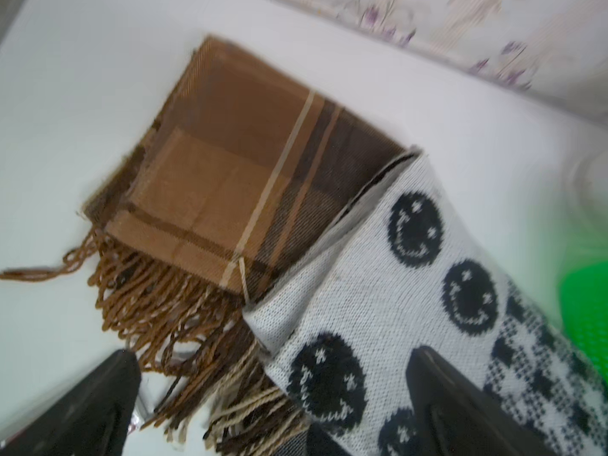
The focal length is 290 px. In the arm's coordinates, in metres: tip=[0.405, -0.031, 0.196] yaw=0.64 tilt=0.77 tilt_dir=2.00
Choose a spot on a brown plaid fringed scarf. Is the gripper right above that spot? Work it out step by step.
Brown plaid fringed scarf: pixel (238, 176)
Going straight down, the gripper lands at: (241, 316)
Error right in the image ~ -0.005 m
Error up in the image ~ 0.121 m
Image right, in the arm's axes = (cos(yaw), sin(yaw)) = (cos(0.64), sin(0.64)) = (0.802, 0.597)
Image up, in the arm's axes = (-sin(yaw), cos(yaw)) = (-0.597, 0.802)
Move = error right * image right + error up * image up = -0.005 * (0.802, 0.597) + 0.121 * (-0.597, 0.802) = (-0.076, 0.094) m
New position = tip + move = (0.405, -0.031) + (-0.076, 0.094) = (0.329, 0.063) m
Length of the move = sqrt((-0.076)**2 + 0.094**2) = 0.121 m
Lined up (within 0.02 m)? 0.121 >= 0.02, so no
